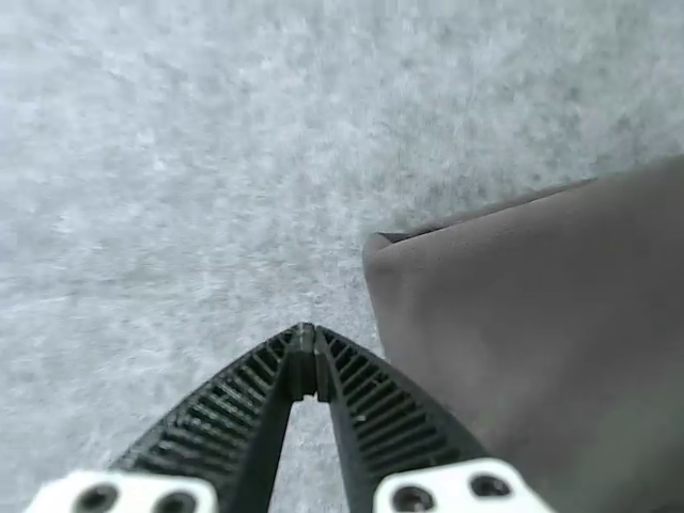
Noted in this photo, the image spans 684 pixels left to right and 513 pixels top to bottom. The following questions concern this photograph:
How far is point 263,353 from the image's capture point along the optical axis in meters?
0.118

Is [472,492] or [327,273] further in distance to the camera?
[327,273]

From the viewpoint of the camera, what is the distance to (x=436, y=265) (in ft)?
0.595

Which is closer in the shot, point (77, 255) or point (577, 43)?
point (577, 43)

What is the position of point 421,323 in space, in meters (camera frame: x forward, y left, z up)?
(0.183, -0.034, -0.027)

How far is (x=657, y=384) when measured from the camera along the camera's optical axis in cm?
16.4

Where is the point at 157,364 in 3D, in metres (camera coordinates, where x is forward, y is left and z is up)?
(0.196, 0.069, -0.045)

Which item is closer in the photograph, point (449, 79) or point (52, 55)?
point (449, 79)

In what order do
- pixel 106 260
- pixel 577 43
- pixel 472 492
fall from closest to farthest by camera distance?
pixel 472 492 < pixel 577 43 < pixel 106 260

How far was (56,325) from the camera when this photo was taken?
0.662ft

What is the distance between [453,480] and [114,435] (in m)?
0.168

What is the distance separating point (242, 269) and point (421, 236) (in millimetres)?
71

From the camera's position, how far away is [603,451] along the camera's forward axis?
0.166 m

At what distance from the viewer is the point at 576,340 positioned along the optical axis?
16.7cm

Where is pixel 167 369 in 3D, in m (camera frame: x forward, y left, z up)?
(0.195, 0.065, -0.047)

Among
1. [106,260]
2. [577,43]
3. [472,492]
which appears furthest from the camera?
[106,260]

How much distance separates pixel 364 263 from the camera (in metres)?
0.185

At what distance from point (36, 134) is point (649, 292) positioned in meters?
0.242

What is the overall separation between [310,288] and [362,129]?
64 mm

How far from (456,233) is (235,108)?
98mm

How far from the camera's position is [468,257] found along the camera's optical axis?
180 mm

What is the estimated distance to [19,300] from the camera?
204 millimetres

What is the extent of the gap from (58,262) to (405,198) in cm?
14.4
